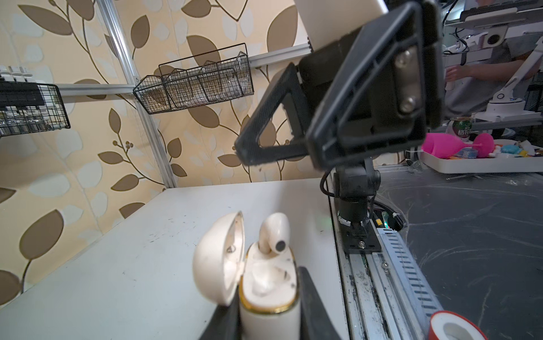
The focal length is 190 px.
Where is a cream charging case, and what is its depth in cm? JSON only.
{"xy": [264, 275], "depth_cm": 7.5}
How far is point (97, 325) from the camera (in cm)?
33.4
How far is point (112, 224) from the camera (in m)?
0.661
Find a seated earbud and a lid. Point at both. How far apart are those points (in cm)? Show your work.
Seated earbud: at (274, 236), depth ≈ 9.3 cm
Lid: at (217, 263), depth ≈ 6.5 cm
Difference in the image plane ≈ 2.0 cm
Depth difference = 9.3 - 6.5 = 2.8 cm
Total distance = √(difference in the image plane² + depth difference²) = √(2.0² + 2.8²) = 3.4 cm
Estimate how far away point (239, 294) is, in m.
0.069
